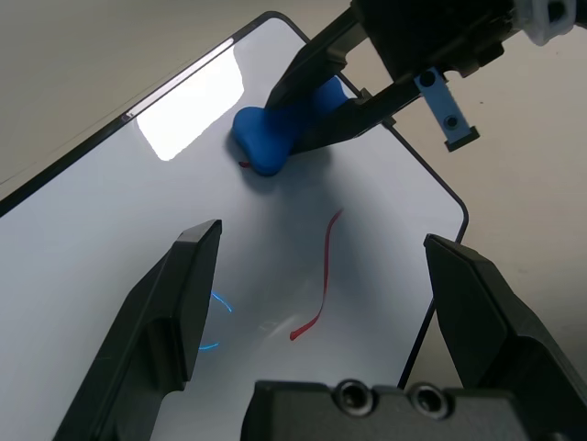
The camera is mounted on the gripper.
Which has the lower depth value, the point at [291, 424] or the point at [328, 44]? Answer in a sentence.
The point at [291, 424] is closest.
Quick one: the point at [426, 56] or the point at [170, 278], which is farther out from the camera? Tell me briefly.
Farther: the point at [426, 56]
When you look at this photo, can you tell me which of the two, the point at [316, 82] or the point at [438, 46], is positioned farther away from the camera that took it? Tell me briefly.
The point at [316, 82], by depth.
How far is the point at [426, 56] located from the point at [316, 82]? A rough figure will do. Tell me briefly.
7 cm
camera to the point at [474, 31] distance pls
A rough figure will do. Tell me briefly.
Maybe 14 cm.
